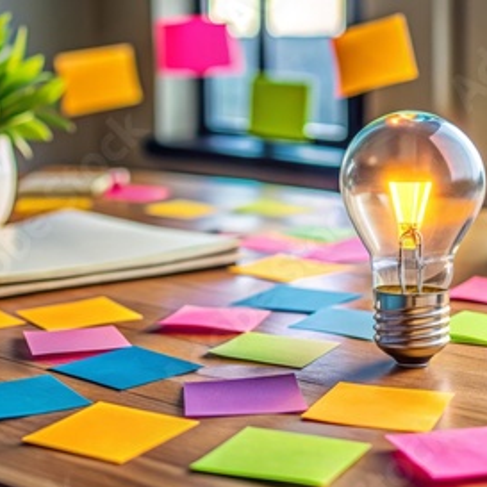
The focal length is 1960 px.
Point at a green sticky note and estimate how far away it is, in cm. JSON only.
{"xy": [282, 457], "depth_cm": 88.4}
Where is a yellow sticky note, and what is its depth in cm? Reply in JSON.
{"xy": [109, 432], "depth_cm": 92.9}
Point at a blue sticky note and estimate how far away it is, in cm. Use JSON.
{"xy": [13, 398], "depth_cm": 98.4}
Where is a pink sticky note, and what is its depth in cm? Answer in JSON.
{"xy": [471, 453], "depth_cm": 88.0}
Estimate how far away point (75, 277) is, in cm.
126.5
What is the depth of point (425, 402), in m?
0.962
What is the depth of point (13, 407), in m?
0.969
